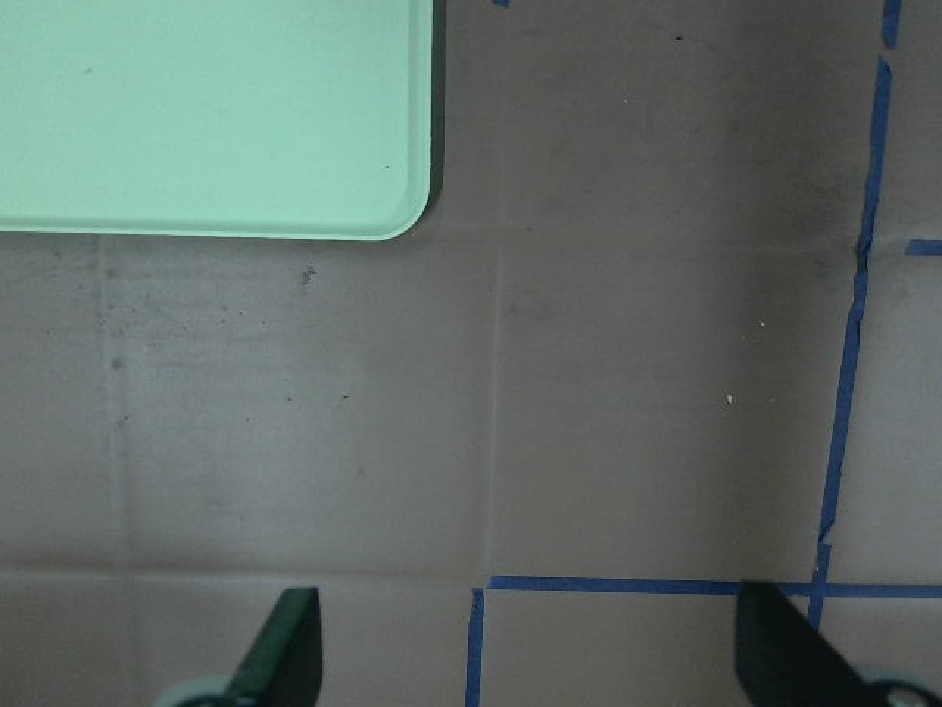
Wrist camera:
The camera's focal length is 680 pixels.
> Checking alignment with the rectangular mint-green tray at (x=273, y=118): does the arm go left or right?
Looks like left.
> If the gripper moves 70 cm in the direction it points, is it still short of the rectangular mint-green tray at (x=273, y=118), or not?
no
